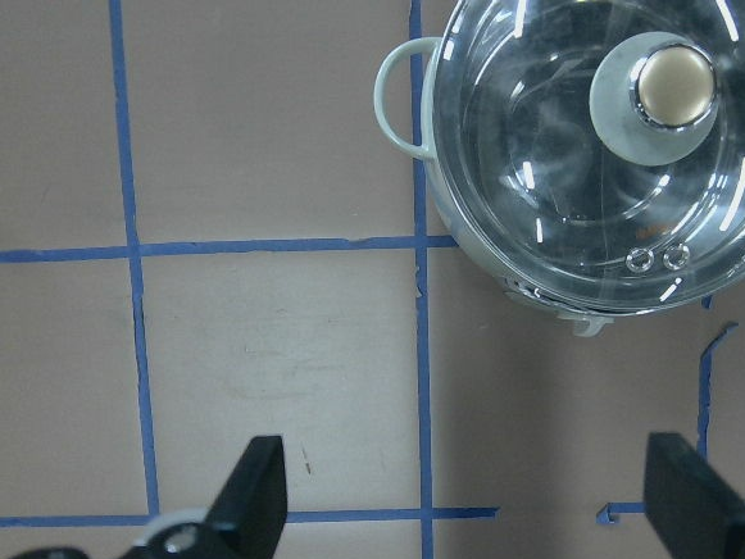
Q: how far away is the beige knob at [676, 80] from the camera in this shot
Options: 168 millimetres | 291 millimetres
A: 291 millimetres
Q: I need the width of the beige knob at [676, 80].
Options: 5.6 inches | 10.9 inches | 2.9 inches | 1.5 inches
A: 1.5 inches
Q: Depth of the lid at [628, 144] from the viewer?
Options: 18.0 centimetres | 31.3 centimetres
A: 31.3 centimetres
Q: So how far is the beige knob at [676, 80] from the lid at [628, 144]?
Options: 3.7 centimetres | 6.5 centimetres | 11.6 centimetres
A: 3.7 centimetres
